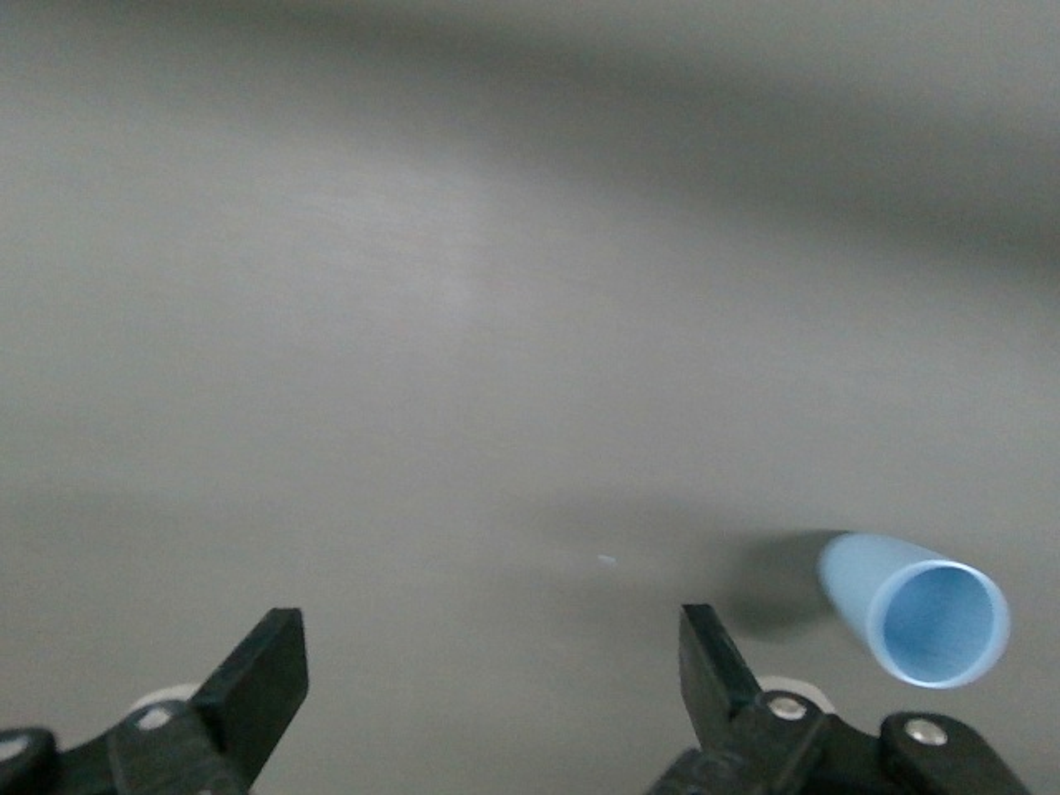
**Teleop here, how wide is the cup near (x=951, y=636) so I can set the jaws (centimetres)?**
about 7.7 centimetres

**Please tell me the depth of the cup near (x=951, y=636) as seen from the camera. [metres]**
about 0.421 metres

